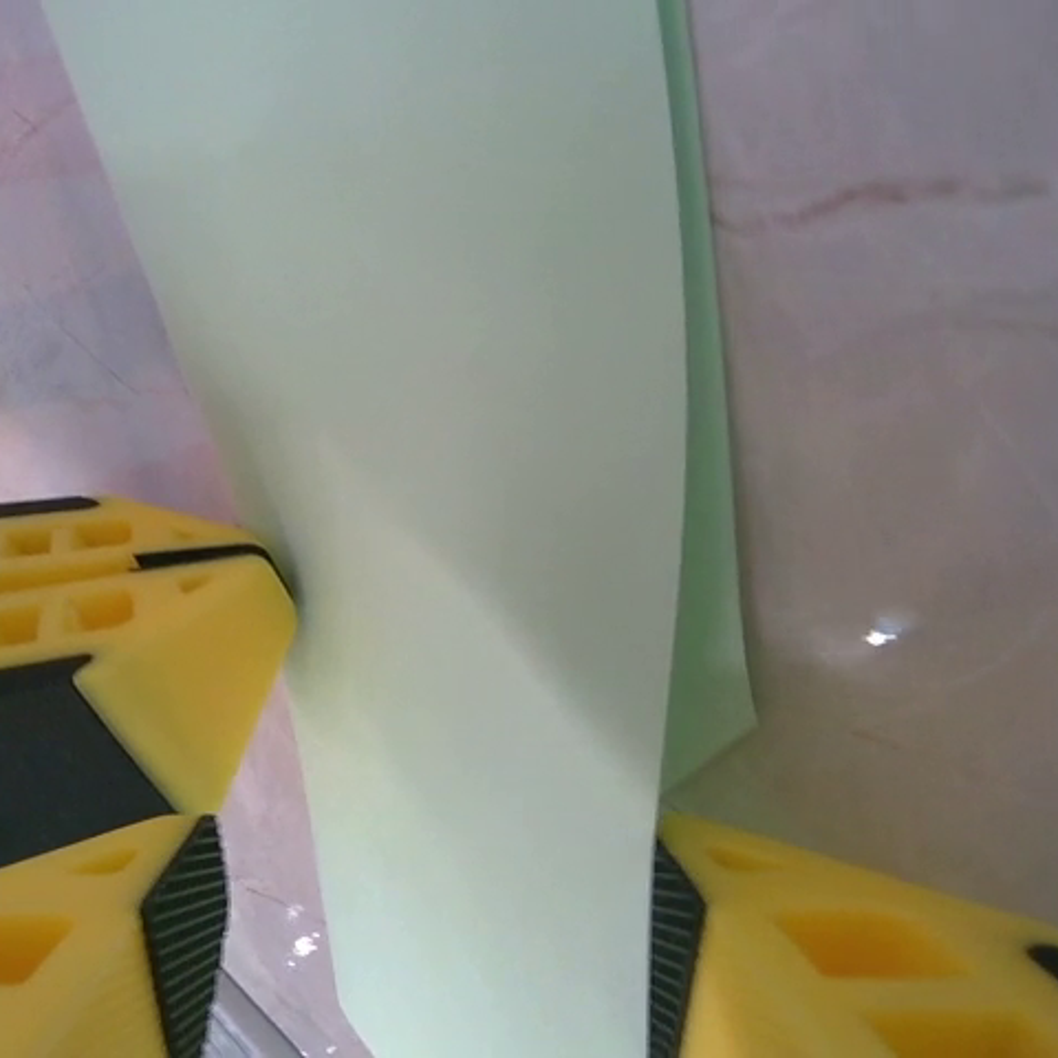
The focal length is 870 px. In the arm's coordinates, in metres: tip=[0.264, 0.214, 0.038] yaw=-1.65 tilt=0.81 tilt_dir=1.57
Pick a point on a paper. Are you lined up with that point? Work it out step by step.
Paper: pixel (400, 208)
Spot straight below the gripper: (576, 734)
Offset right in the image ~ -0.031 m
Offset up in the image ~ 0.060 m
Image right, in the arm's axes = (cos(yaw), sin(yaw)) = (cos(-1.65), sin(-1.65)) = (-0.079, -0.997)
Image up, in the arm's axes = (-sin(yaw), cos(yaw)) = (0.997, -0.079)
Move = offset right * image right + offset up * image up = -0.031 * (-0.079, -0.997) + 0.060 * (0.997, -0.079) = (0.062, 0.026) m
New position = tip + move = (0.264, 0.214) + (0.062, 0.026) = (0.326, 0.240) m
Distance to move = sqrt(0.062**2 + 0.026**2) = 0.067 m
Lined up (within 0.02 m)? 0.067 >= 0.02, so no
